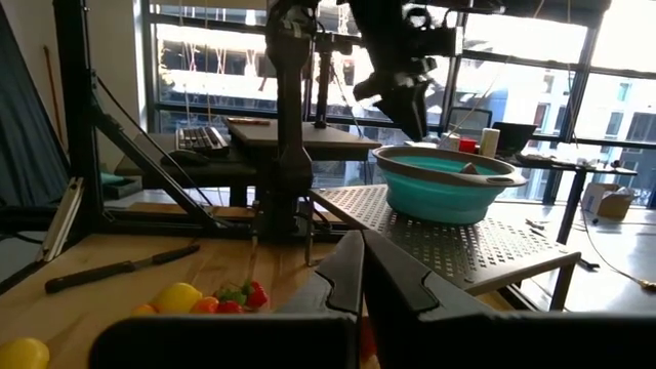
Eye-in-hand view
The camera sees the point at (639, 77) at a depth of 3483 mm.
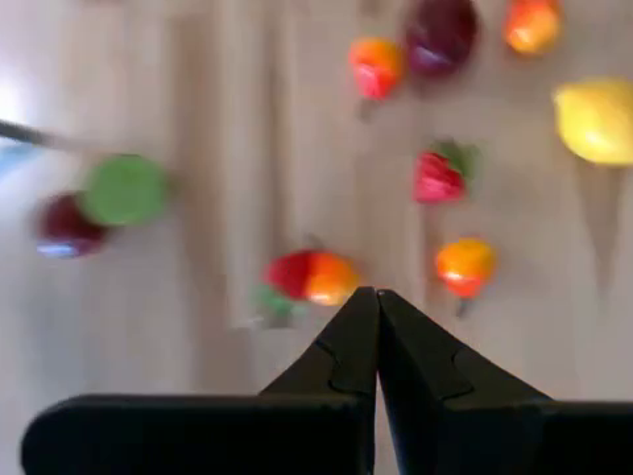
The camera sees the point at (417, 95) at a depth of 271 mm.
